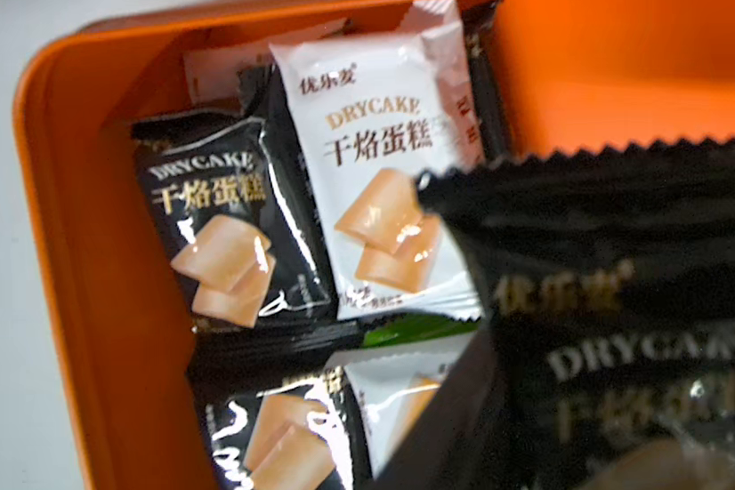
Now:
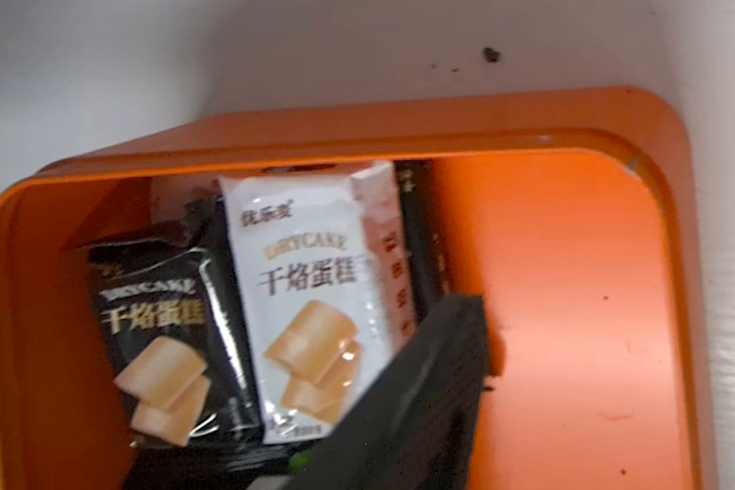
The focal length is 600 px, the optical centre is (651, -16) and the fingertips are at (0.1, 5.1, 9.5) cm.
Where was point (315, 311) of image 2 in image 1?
[389, 179]
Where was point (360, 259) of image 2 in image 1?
[436, 121]
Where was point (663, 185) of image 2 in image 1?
out of view
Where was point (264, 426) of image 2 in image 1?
[338, 301]
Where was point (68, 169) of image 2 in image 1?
[108, 27]
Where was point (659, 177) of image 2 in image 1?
out of view
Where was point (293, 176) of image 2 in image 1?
[354, 39]
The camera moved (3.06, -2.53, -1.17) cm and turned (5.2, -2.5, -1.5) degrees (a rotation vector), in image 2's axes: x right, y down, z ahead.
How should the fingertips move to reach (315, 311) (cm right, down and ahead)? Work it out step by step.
Match in image 1: (389, 179)
Lens distortion: small
Corrected for the turn = (389, 179) rotated by (-5.2, 2.5, 1.5) degrees = (406, 230)
Parallax in x = 406 - 315 = 91 px
Pixels from centre = 406 - 651 = -245 px
Depth = (focal length * move right - pixels from centre * move ahead) / parallax = (600 * 3.06 - (-245) * (-1.17)) / 91 = (1836 - 286.65) / 91 = 1549.35 / 91 = 17.0 cm
Right of the camera ~ -9.6 cm
Down from the camera ~ 8.7 cm
Offset = (right, down, depth) - fingertips = (-9.6, 8.7, 17.0) - (0.1, 5.1, 9.5) = (-9.7, 3.6, 7.5) cm
Is that point where the fingertips would close? no
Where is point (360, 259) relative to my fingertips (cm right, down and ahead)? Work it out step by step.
Match in image 1: (436, 121)
Lens distortion: small
Corrected for the turn = (436, 121) rotated by (-5.2, 2.5, 1.5) degrees = (456, 172)
Parallax in x = 456 - 360 = 96 px
Pixels from centre = 456 - 651 = -195 px
Depth = (focal length * move right - pixels from centre * move ahead) / parallax = (600 * 3.06 - (-195) * (-1.17)) / 96 = (1836 - 228.15) / 96 = 1607.85 / 96 = 16.7 cm
Right of the camera ~ -8.2 cm
Down from the camera ~ 7.2 cm
Offset = (right, down, depth) - fingertips = (-8.2, 7.2, 16.7) - (0.1, 5.1, 9.5) = (-8.3, 2.1, 7.2) cm
Is that point where the fingertips would close? no
